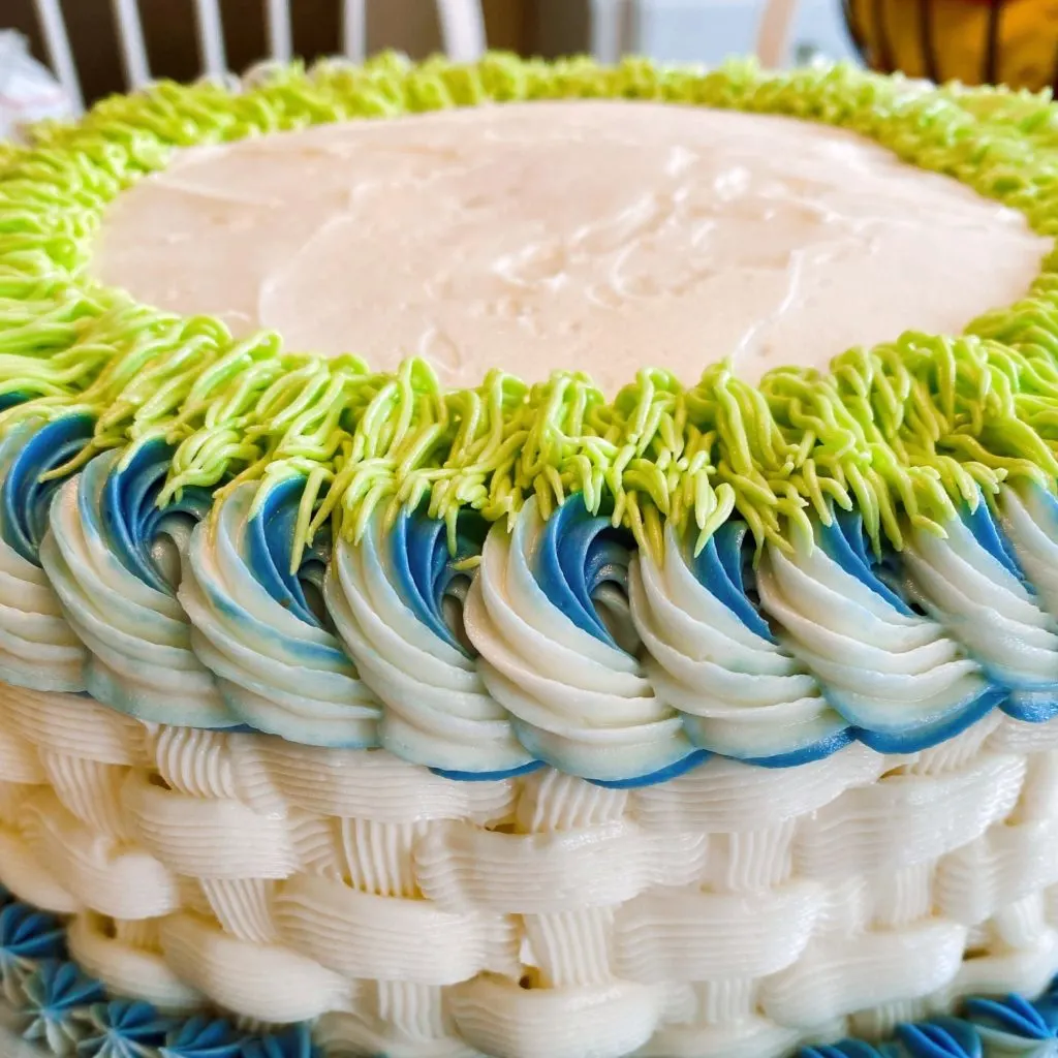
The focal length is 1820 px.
Prompt: In this image, is the swirl of blue icing at (571, 650) over 40 centimetres away from the camera? (Y/N)
Response: N.

Prompt: Need depth of point (24, 845) from the camera. (Unit: cm) Round it. Spell it out.
Response: Thirty centimetres.

Prompt: Check whether the distance from the camera to point (955, 833) exceeds 10 centimetres. (Y/N)
Response: Y.

Prompt: Would you say point (697, 473) sits under 18 centimetres away from the camera? (Y/N)
Response: N.

